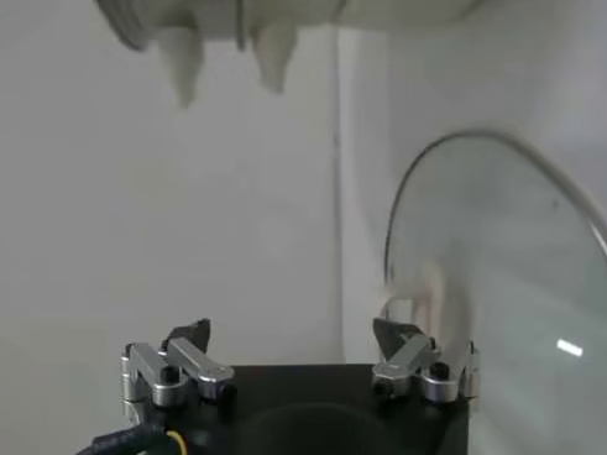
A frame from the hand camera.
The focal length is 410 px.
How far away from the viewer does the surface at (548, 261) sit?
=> 220 millimetres
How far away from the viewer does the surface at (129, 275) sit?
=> 588 millimetres
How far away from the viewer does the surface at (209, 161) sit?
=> 577 millimetres
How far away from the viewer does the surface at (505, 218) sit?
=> 251 millimetres
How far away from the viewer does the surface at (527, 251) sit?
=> 234 millimetres
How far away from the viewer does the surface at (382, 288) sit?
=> 462 millimetres
